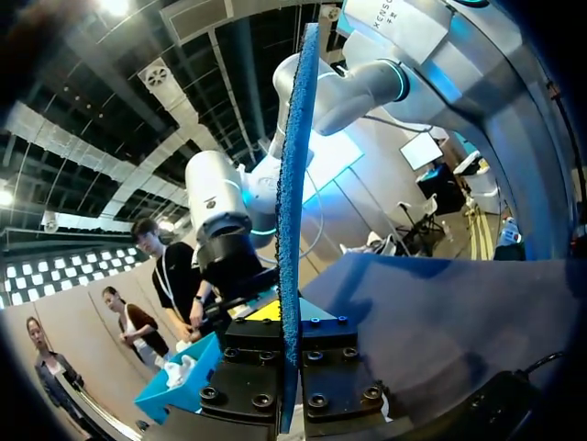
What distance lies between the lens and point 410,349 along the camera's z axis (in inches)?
8.76

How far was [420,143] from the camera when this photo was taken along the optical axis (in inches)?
72.17

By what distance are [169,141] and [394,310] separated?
16.313 feet

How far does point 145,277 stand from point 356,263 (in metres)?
2.53

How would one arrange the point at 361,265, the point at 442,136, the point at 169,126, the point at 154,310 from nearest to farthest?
the point at 361,265 → the point at 154,310 → the point at 442,136 → the point at 169,126

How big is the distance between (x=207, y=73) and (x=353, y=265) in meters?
4.53

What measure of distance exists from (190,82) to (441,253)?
199.22 inches

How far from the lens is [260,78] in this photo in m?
3.77

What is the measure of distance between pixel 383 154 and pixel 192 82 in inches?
157.14

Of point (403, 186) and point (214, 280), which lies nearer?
point (214, 280)

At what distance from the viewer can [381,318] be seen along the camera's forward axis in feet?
1.17

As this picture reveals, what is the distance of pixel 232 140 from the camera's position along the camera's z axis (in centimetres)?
543.2

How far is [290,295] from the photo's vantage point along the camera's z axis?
0.07 m

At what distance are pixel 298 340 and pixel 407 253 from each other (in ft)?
6.98

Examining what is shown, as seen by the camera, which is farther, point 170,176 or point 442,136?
point 170,176

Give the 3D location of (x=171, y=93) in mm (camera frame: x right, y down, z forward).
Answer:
(-2447, -2665, 2680)

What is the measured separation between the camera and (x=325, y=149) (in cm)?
171.0

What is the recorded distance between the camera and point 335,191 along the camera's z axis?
2.15m

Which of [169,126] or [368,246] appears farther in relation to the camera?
[169,126]

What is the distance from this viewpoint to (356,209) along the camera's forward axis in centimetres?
214.7

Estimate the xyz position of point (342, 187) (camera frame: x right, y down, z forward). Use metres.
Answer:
(0.581, -0.425, 2.149)

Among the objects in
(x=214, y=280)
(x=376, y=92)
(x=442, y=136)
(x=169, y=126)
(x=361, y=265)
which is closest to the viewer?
(x=214, y=280)

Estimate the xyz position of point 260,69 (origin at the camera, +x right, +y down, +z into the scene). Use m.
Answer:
(-0.758, -3.699, 3.487)
